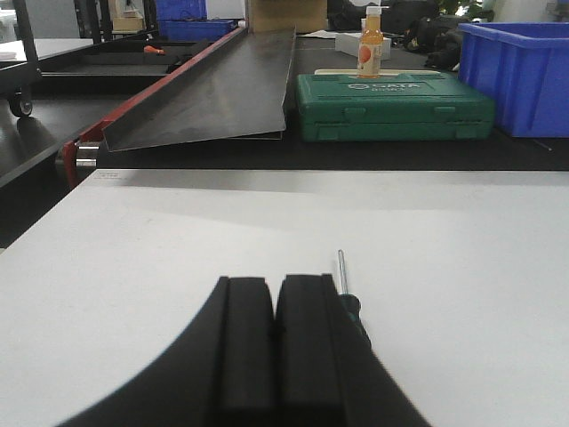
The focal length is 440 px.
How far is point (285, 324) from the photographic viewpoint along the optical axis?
0.309ft

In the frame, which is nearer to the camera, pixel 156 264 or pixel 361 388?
pixel 361 388

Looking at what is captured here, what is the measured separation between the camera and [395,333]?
41.1 centimetres

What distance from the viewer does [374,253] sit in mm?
535

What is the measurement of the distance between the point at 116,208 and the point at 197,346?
23.59 inches

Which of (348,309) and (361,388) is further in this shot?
(348,309)

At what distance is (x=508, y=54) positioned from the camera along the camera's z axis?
2.578 feet

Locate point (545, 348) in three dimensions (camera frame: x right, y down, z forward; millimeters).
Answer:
(238, 136, 392)

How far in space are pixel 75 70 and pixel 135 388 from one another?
2406mm

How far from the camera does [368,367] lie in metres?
0.08

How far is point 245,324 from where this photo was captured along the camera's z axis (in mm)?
95

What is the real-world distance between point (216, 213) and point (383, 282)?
0.854 ft

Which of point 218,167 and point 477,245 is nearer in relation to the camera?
point 477,245

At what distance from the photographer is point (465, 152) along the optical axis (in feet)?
2.58

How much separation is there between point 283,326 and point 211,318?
0.02 meters

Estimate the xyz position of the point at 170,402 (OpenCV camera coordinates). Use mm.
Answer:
(-17, 33, 70)

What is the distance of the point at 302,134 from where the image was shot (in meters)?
0.80

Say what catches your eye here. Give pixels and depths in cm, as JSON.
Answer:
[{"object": "white table", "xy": [178, 240], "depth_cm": 56.2}]
